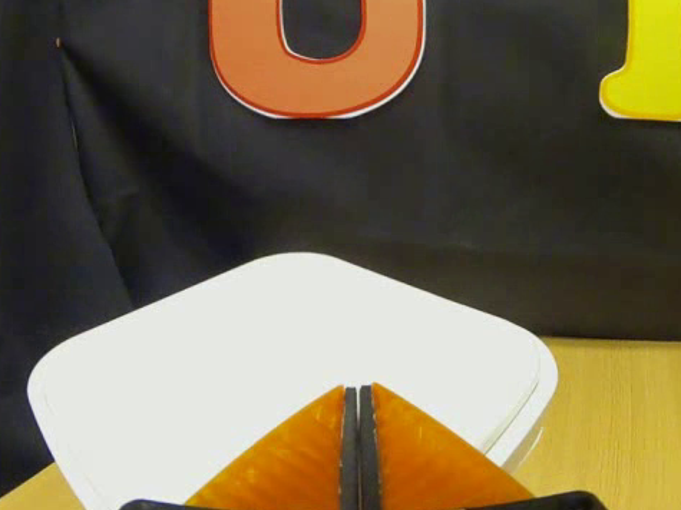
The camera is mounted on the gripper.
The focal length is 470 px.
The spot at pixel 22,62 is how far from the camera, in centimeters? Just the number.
51.6

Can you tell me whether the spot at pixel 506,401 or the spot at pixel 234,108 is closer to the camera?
spot at pixel 506,401

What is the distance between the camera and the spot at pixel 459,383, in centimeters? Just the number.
17.8

